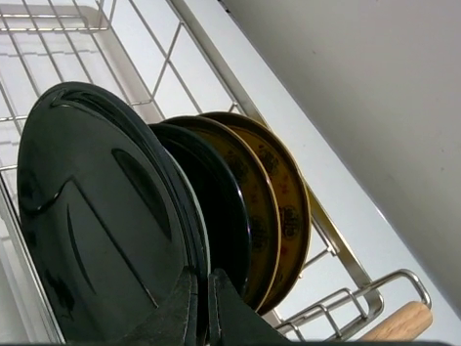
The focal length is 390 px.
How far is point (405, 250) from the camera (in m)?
0.486
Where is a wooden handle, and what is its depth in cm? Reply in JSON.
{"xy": [411, 320], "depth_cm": 18.0}
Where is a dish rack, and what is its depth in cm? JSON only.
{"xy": [1, 45], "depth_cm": 39.5}
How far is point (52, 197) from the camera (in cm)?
21.4
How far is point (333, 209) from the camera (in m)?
0.471
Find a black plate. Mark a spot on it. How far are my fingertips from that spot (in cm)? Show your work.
Where the fingertips would meet: at (204, 277), depth ≈ 14.9 cm
Black plate: at (216, 187), depth ≈ 21.9 cm
Forward = object depth - fingertip depth = 21.9 - 14.9 = 7.0 cm
Right of the fingertips ≈ 0.6 cm
Down from the fingertips ≈ -4.1 cm
Distance = sqrt(forward^2 + right^2 + down^2) = sqrt(7.0^2 + 0.6^2 + (-4.1)^2) = 8.1 cm
